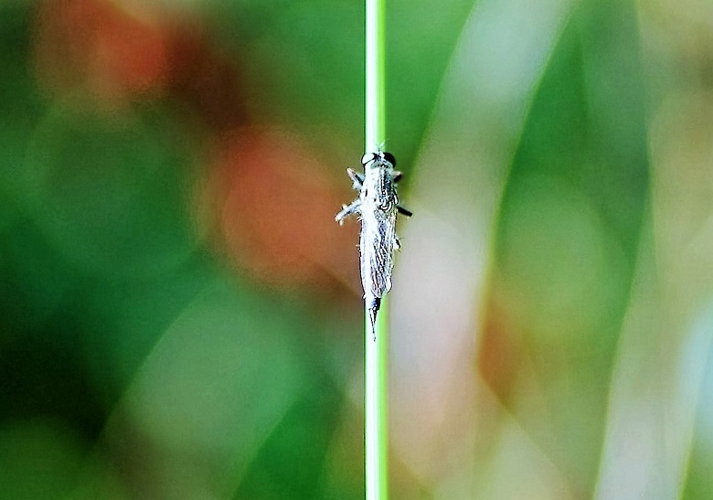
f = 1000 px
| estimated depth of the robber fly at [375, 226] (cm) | 9 |
